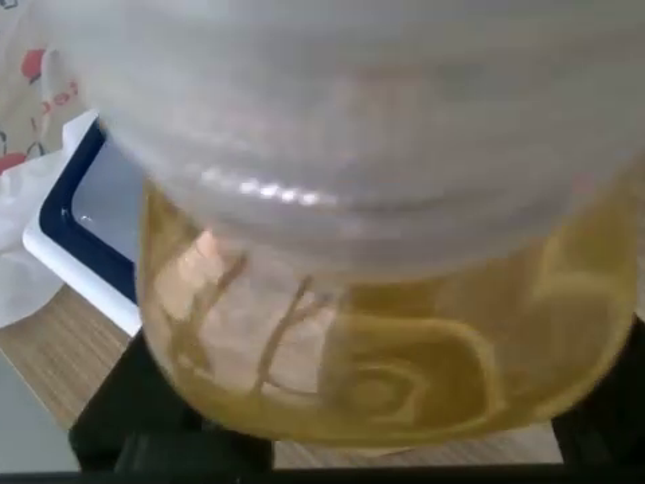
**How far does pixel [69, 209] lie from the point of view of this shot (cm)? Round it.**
19 cm

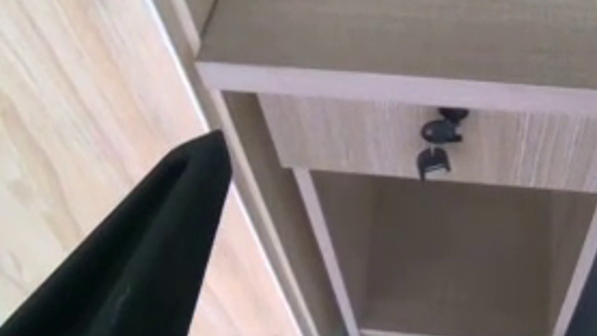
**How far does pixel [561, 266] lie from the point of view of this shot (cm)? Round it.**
84 cm

